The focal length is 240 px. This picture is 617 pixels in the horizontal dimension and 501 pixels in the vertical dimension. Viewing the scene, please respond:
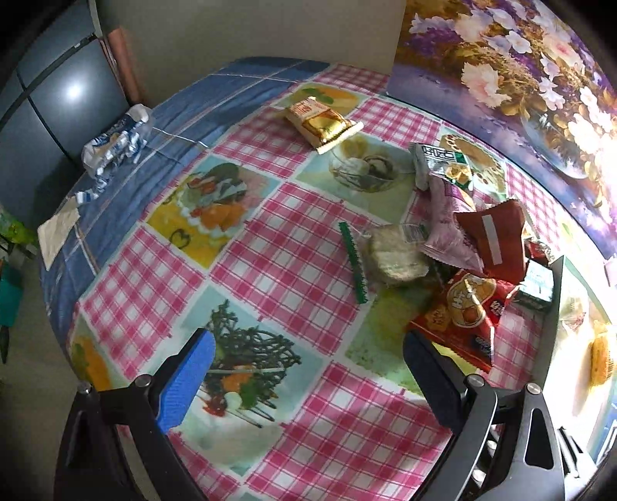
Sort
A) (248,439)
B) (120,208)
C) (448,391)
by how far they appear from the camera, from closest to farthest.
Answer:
(448,391) < (248,439) < (120,208)

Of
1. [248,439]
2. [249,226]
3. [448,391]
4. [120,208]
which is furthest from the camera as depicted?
[120,208]

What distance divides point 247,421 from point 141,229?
22.7cm

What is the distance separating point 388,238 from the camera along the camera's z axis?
179mm

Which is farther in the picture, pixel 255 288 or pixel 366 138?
pixel 366 138

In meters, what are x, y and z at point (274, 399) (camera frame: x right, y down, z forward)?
(-0.024, 0.098, 0.152)

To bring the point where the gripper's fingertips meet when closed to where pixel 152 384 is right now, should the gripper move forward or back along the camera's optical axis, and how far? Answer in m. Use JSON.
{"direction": "back", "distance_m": 0.066}

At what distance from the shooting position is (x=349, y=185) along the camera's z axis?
229 mm

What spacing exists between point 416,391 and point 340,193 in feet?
0.627

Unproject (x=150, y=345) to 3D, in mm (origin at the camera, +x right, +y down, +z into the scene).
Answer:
(-139, 71, 167)

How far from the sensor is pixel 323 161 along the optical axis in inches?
9.63

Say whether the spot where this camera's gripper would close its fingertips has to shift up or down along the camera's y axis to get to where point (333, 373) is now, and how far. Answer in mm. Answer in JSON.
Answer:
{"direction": "down", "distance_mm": 45}

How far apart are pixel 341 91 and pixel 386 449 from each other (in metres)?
0.477

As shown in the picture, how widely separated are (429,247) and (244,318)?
0.151m

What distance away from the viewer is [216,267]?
0.646 ft

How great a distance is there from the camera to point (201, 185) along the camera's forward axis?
9.42 inches

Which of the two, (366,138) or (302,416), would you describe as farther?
(366,138)

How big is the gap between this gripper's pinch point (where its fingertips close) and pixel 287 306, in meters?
0.053

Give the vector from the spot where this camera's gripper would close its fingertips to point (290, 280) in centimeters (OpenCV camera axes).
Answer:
(-1.4, -2.2, 5.9)

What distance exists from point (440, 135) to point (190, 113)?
414 mm

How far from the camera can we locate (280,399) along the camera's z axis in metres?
0.152

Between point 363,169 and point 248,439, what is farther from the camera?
point 363,169

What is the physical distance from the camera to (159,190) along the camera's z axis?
24.2 cm

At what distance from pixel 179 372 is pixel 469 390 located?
0.108 metres

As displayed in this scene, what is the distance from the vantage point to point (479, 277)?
0.141 m

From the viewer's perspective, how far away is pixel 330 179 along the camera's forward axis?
0.764 feet

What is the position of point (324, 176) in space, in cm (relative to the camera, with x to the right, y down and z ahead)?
(1.8, -9.2, 23.5)
